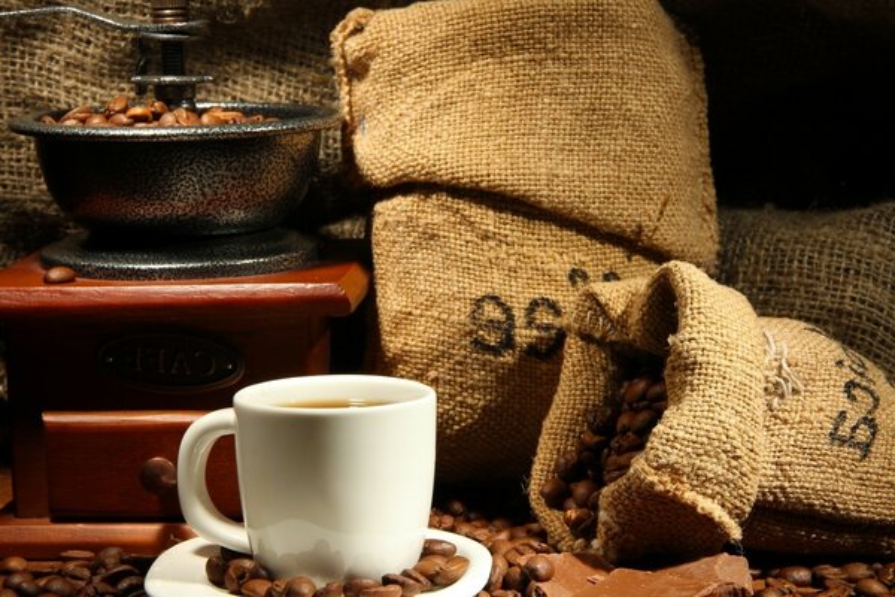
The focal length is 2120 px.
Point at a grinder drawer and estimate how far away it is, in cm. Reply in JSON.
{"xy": [127, 464], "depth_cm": 79.0}
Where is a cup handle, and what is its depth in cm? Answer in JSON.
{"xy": [199, 487], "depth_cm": 71.6}
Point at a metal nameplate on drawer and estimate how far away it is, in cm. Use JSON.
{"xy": [170, 360], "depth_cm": 78.8}
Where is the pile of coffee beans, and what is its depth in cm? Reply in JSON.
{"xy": [148, 117], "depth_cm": 79.5}
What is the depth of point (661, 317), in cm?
75.7
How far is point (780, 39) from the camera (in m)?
0.936
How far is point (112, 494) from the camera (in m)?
0.792
